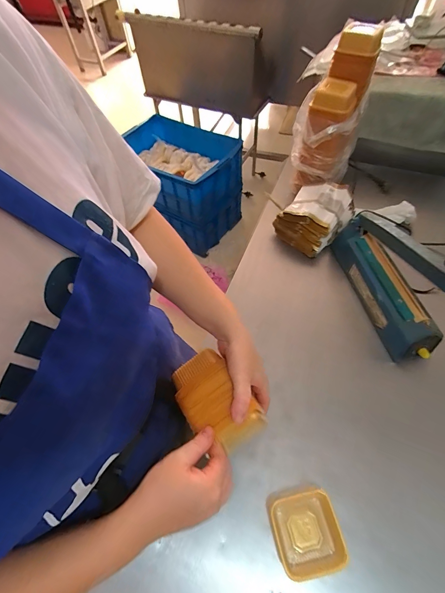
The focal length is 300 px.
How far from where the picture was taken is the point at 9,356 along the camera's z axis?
171mm

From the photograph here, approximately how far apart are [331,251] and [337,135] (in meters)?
0.281

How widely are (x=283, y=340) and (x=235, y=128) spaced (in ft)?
4.847

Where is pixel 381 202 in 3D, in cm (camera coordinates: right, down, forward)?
(49.7, -29.7, 93.9)

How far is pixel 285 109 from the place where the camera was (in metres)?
2.457

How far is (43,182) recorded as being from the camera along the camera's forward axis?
0.631 ft

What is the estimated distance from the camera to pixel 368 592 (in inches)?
16.70

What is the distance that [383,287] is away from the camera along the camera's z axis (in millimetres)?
572

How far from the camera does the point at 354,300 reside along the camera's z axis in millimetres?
652

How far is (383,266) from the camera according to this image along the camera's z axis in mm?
584

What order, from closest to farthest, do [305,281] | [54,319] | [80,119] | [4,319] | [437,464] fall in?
[4,319]
[54,319]
[80,119]
[437,464]
[305,281]

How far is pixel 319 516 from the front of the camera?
0.451m

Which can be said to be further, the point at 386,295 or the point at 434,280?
the point at 386,295

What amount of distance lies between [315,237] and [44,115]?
580 millimetres

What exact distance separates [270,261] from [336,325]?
0.233 metres

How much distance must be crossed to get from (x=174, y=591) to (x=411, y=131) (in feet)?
3.734

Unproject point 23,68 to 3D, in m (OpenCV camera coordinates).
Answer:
(-0.129, -0.148, 0.191)

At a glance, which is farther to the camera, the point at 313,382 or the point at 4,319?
the point at 313,382

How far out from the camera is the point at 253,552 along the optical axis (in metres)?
0.435

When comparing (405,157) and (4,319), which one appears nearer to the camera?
(4,319)

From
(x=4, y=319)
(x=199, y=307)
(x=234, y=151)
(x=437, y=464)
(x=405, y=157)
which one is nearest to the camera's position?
(x=4, y=319)

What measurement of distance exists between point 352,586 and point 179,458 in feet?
1.070

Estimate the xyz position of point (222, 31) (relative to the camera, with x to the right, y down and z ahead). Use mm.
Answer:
(2, -1285, 1433)
